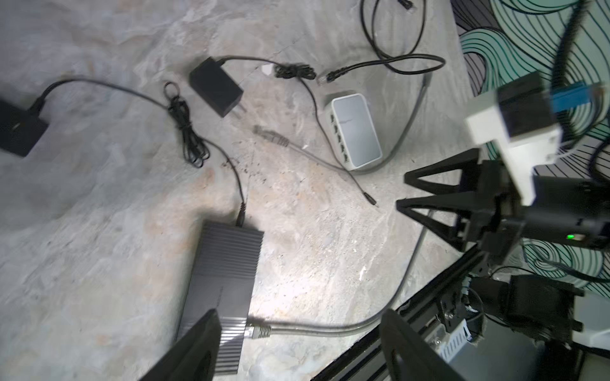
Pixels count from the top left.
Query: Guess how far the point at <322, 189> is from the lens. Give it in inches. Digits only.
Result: 12.6
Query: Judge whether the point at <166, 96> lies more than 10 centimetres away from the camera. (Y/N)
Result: Y
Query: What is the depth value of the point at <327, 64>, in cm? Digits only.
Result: 34.7
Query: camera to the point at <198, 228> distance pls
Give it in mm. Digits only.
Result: 241
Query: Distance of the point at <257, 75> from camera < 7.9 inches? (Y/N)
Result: N
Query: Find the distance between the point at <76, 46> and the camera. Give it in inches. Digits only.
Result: 8.3
